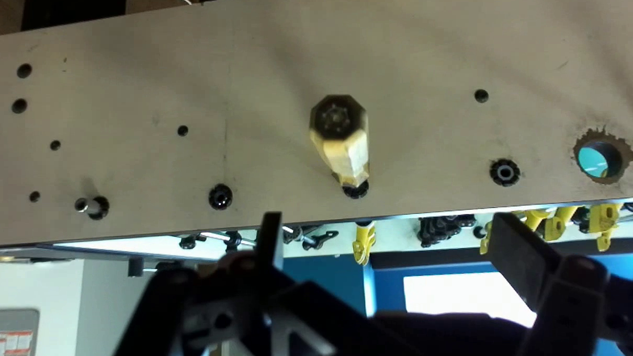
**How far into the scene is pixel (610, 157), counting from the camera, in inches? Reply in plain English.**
Roughly 14.8 inches from the viewpoint.

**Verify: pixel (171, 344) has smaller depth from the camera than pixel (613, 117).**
Yes

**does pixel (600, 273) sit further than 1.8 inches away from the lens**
Yes

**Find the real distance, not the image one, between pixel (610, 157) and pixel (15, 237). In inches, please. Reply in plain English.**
Roughly 25.1 inches in a straight line.

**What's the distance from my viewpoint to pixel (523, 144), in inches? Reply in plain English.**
15.4 inches.

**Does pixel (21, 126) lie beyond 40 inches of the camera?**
No

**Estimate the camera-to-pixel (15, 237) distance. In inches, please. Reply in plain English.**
Pixel (15, 237) sits about 17.1 inches away.

